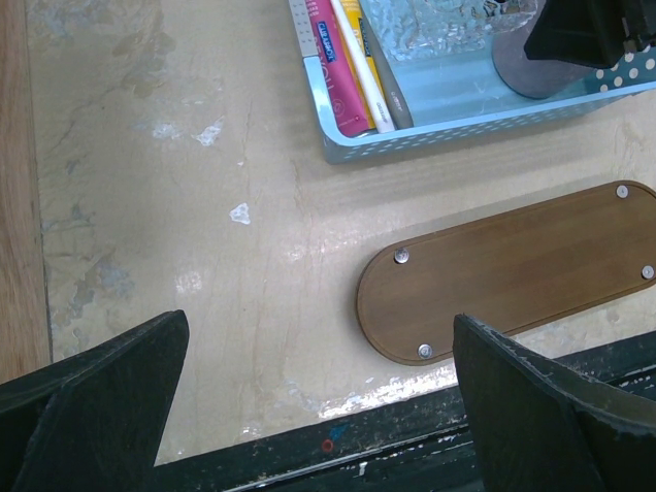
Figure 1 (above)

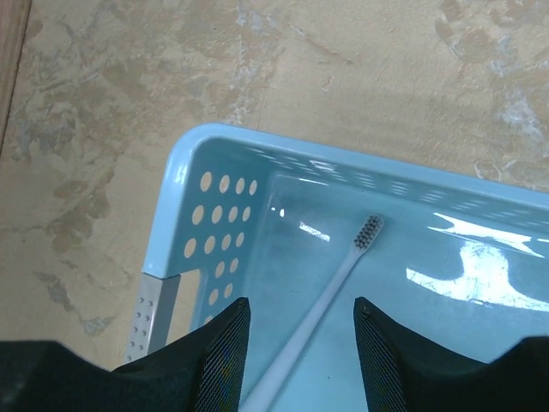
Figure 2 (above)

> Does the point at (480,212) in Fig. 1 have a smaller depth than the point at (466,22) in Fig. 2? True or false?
False
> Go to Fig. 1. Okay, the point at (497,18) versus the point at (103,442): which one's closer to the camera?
The point at (103,442)
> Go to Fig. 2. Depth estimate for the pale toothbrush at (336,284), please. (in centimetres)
Roughly 21.1 cm
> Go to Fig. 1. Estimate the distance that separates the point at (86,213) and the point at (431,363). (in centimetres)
Roughly 29.6 cm
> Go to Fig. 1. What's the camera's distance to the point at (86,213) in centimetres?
Roughly 34.8 cm
